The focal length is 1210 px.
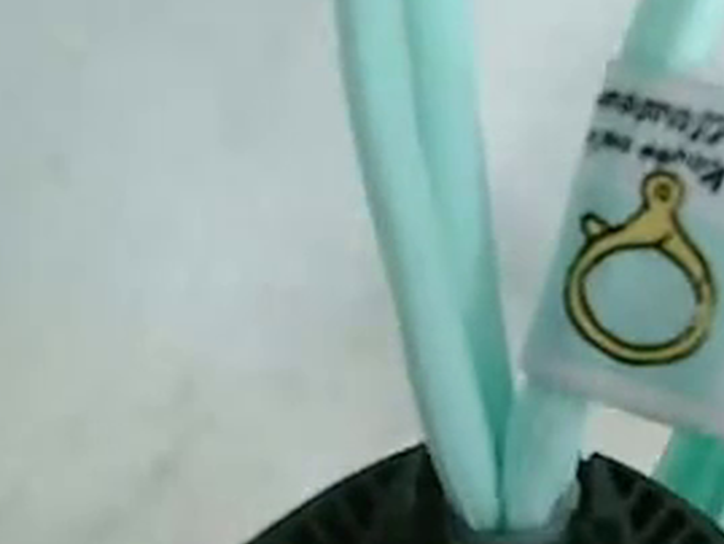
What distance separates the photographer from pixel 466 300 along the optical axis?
0.391 feet

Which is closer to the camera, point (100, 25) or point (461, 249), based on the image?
point (461, 249)

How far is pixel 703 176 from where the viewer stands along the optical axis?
0.105 meters

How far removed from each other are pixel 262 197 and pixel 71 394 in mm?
59

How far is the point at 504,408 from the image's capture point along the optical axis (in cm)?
12.4

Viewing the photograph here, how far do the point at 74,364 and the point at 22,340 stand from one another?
0.012 meters

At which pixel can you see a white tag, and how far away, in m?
(706, 254), 0.105 m

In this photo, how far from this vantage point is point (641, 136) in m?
0.108

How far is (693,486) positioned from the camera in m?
0.268

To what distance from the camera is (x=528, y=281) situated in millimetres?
281

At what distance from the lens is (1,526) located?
0.268 meters

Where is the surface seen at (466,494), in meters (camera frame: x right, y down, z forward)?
(0.010, 0.022, 0.122)

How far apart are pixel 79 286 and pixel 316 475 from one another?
65 mm

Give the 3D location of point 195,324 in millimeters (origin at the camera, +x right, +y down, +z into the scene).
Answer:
(-36, 12, 276)

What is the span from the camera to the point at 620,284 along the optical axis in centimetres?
11.0

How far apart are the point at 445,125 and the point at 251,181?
6.60 inches
